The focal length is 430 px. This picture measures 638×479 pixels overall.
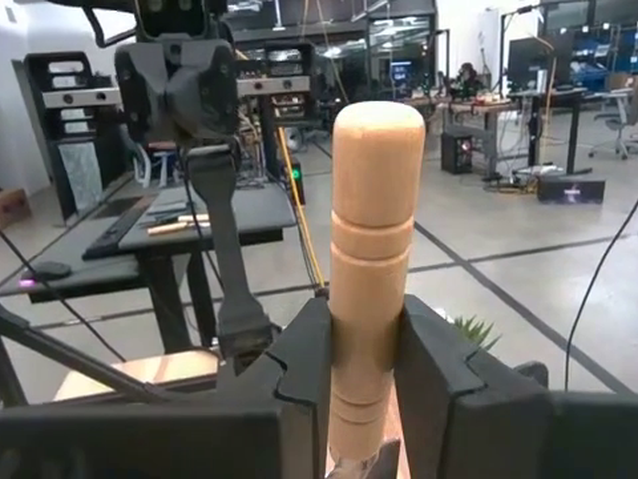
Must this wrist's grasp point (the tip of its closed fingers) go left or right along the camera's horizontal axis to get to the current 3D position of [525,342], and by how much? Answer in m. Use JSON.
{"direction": "right", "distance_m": 1.049}

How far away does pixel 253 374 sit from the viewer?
0.215 ft

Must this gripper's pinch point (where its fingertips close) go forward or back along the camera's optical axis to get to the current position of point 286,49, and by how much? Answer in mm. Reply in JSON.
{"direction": "forward", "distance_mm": 202}

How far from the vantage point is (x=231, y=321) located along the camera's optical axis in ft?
2.148

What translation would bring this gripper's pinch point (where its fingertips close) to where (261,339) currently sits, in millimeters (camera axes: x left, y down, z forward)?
(99, 137, 556)

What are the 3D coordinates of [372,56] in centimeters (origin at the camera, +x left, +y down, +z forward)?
(-75.2, -256.1, 602.5)

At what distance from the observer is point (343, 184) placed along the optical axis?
3.15 inches

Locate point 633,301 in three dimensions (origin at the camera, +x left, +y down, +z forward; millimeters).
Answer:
(-1790, 352, 2440)

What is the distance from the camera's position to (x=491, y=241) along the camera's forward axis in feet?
11.363

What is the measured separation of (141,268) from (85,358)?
1.674 ft

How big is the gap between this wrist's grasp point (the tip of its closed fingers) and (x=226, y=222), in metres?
0.580

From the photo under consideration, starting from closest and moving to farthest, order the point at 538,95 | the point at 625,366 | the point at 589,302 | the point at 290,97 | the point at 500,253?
the point at 290,97
the point at 625,366
the point at 589,302
the point at 500,253
the point at 538,95

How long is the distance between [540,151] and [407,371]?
19.294ft

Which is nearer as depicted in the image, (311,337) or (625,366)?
(311,337)

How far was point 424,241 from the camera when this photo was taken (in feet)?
11.854

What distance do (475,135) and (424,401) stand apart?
563.7cm

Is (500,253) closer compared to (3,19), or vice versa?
(500,253)

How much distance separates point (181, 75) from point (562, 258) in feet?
10.899

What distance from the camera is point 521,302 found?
257.2 cm

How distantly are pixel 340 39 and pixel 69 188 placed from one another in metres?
3.945

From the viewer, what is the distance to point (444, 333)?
83mm

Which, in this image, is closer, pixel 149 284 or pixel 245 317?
pixel 245 317

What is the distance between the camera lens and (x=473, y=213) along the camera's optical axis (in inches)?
161.18

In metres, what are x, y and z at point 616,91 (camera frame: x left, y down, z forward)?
(-3.738, -1.865, 5.400)

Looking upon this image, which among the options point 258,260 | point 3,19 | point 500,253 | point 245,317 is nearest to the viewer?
point 245,317

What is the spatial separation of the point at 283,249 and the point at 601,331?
2.328 metres

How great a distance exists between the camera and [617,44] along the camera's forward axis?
18.034 ft
